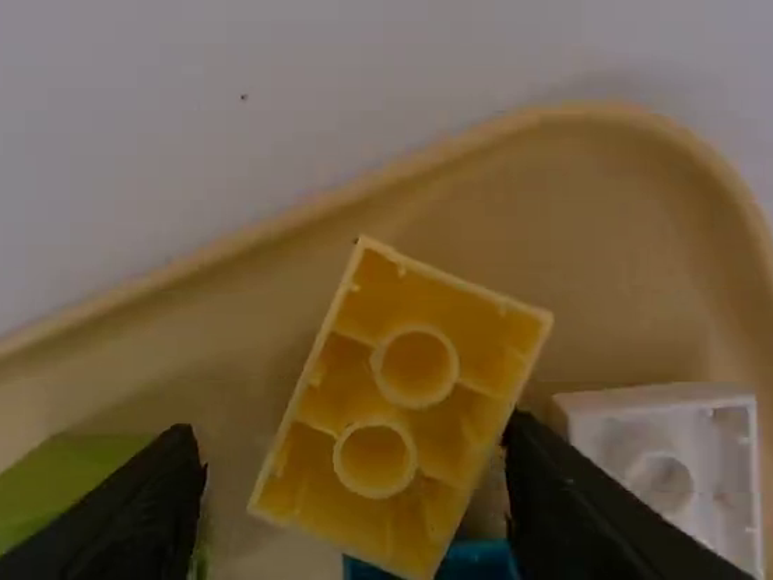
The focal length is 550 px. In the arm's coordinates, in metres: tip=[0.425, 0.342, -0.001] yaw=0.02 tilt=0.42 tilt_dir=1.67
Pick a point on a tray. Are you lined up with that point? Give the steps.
Tray: pixel (590, 119)
Where the gripper would land: (353, 447)
Gap right in the picture ≈ 0.044 m
Gap up in the picture ≈ 0.058 m
Picture right, in the arm's axes = (cos(yaw), sin(yaw)) = (cos(0.02), sin(0.02)) = (1.000, 0.020)
Picture up, in the arm's axes = (-sin(yaw), cos(yaw)) = (-0.020, 1.000)
Move = gap right * picture right + gap up * picture up = 0.044 * (1.000, 0.020) + 0.058 * (-0.020, 1.000) = (0.043, 0.059) m
New position = tip + move = (0.425, 0.342) + (0.043, 0.059) = (0.468, 0.401) m
Length of the move = sqrt(0.043^2 + 0.059^2) = 0.073 m
Lined up (within 0.02 m)? 0.073 >= 0.02, so no
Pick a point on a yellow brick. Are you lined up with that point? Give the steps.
Yellow brick: pixel (403, 404)
Where the gripper would land: (353, 447)
Gap right in the picture ≈ 0.008 m
Gap up in the picture ≈ 0.013 m
Picture right, in the arm's axes = (cos(yaw), sin(yaw)) = (cos(0.02), sin(0.02)) = (1.000, 0.020)
Picture up, in the arm's axes = (-sin(yaw), cos(yaw)) = (-0.020, 1.000)
Move = gap right * picture right + gap up * picture up = 0.008 * (1.000, 0.020) + 0.013 * (-0.020, 1.000) = (0.008, 0.013) m
New position = tip + move = (0.425, 0.342) + (0.008, 0.013) = (0.433, 0.355) m
Length of the move = sqrt(0.008^2 + 0.013^2) = 0.015 m
Lined up (within 0.02 m)? 0.015 < 0.02, so yes
